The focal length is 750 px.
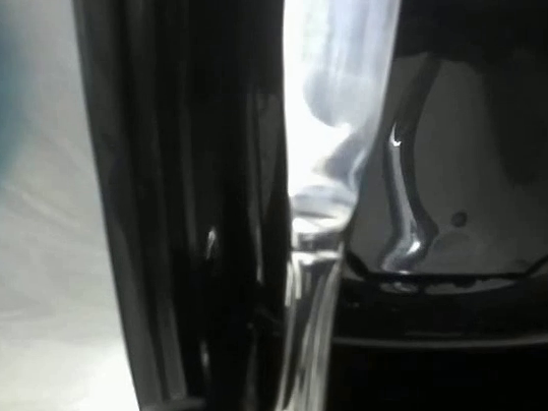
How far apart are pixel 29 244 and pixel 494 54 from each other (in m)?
0.13

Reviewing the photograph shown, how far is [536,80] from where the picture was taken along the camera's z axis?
0.17 m

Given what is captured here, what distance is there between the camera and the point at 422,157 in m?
0.18

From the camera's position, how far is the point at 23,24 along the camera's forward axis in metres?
0.17

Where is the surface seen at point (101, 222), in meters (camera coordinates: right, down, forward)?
(-0.045, 0.005, 0.197)

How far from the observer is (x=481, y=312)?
208 millimetres

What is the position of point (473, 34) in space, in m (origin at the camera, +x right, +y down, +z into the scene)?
(0.045, -0.038, 0.169)

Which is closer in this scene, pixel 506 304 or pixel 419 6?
pixel 419 6

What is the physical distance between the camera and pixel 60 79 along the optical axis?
17.8 cm

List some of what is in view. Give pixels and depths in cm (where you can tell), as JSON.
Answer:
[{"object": "sink", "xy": [14, 357], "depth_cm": 21.7}, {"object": "knife", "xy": [340, 62]}, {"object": "tub", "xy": [167, 154]}]

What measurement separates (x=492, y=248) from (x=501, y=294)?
0.02m

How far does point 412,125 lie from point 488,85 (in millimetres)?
20

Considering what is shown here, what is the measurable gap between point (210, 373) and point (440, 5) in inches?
3.73

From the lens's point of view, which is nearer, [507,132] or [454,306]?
[507,132]

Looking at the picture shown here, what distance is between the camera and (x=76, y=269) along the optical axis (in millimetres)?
204

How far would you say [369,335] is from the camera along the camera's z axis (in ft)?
0.69

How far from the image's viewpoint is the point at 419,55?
17.1cm

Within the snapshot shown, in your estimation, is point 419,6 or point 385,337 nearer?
point 419,6
